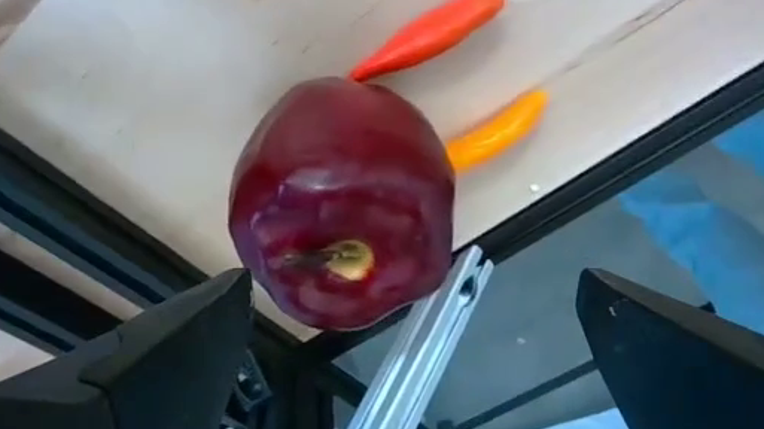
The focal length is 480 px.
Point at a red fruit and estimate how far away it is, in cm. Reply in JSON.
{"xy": [341, 182], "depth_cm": 12.7}
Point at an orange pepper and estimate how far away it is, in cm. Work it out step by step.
Pixel: (444, 26)
Edges: (417, 19), (437, 54)
Size in the image = √((437 - 417)² + (54 - 19)²) = 40 px
Physical size ≈ 1.4 cm
Distance = focal length × physical size / size in the image = 480 × 1.4 / 40 = 16.8 cm
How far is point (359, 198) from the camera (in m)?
0.13
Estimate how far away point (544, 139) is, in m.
0.20
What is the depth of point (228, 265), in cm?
23.4
